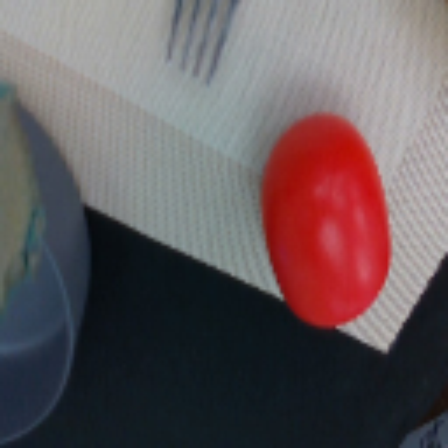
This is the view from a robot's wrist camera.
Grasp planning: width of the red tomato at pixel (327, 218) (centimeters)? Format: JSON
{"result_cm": 4.7}

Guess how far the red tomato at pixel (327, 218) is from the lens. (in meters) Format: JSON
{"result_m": 0.165}

